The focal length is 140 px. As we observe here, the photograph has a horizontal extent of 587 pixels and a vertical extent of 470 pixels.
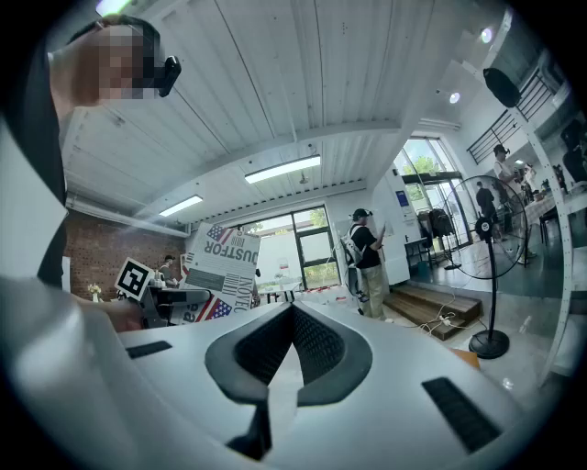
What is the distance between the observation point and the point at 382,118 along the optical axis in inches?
59.77

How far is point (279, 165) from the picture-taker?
6.365 ft

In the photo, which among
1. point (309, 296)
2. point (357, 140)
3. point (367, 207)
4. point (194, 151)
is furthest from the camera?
point (367, 207)

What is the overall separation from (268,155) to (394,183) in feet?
11.693

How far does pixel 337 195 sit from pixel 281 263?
2334mm

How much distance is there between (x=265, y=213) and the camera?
3.870 metres

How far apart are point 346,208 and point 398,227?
58.58 inches

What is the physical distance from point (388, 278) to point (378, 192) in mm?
2284

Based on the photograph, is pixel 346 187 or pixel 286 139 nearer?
pixel 286 139

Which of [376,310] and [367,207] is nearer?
[376,310]

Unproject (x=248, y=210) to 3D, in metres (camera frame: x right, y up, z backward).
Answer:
(-1.258, 0.653, -3.811)

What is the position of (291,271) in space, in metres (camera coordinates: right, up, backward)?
(-0.028, -1.036, -3.715)

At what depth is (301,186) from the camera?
130.65 inches

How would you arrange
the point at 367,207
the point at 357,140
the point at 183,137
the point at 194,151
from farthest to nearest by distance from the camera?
the point at 367,207, the point at 357,140, the point at 194,151, the point at 183,137

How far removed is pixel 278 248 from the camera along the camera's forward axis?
391.5cm

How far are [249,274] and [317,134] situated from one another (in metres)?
2.065

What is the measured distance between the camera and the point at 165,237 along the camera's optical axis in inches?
132.44

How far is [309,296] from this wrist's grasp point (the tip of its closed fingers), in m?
3.055

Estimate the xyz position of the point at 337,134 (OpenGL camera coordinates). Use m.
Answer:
(0.628, 1.388, -1.646)

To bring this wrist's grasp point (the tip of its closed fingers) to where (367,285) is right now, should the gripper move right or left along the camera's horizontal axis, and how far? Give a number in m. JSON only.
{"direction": "right", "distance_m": 1.124}

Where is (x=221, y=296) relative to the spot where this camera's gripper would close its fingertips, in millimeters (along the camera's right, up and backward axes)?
(-151, -89, -168)

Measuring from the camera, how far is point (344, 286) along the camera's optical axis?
9.319ft

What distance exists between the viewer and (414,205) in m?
3.386

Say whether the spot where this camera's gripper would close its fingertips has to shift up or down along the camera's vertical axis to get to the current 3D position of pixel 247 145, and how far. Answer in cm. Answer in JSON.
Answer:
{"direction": "up", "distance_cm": 137.6}

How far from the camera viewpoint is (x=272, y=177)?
276.2 cm

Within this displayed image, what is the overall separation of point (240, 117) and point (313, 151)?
130.1cm

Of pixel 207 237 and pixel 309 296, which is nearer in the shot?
pixel 207 237
